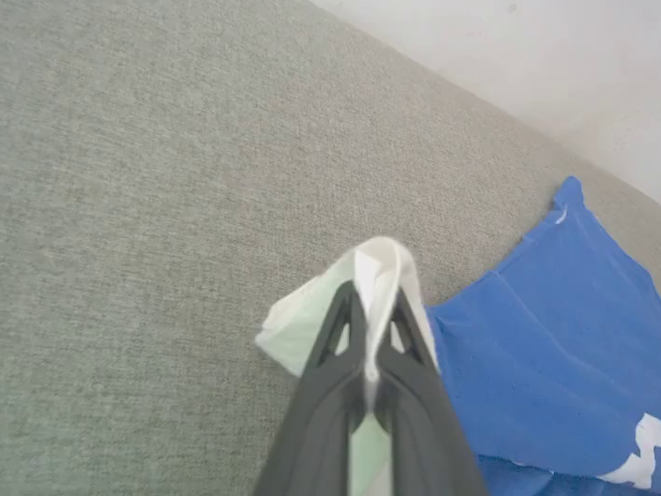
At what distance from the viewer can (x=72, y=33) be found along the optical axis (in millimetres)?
205

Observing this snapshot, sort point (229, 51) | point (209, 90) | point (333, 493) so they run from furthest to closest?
point (229, 51), point (209, 90), point (333, 493)

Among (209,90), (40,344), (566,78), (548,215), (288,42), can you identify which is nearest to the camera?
(40,344)

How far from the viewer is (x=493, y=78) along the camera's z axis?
1.806 feet

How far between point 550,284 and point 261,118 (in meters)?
0.210

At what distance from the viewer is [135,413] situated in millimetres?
151

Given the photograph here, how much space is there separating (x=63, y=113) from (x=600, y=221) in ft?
1.375

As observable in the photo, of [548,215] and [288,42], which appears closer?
[288,42]

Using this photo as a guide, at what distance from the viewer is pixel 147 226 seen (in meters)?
0.178

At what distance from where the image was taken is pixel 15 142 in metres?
0.169

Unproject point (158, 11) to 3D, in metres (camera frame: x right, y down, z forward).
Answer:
(-0.088, -0.122, 0.242)

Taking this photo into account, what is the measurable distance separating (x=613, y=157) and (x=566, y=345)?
547mm

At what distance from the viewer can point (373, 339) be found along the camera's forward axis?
3.34 inches

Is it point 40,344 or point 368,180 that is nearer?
point 40,344

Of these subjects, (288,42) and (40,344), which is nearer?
(40,344)

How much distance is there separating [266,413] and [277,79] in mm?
178

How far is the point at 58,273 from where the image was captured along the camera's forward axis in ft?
0.513

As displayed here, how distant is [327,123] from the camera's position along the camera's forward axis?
260 mm

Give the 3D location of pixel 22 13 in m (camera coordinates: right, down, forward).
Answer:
(-0.128, -0.097, 0.198)

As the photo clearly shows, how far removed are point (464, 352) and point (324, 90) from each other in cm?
17.0

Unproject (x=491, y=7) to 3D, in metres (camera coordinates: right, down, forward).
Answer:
(0.172, -0.258, 0.466)

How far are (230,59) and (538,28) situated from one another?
0.402 meters

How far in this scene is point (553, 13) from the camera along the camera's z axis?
1.537ft
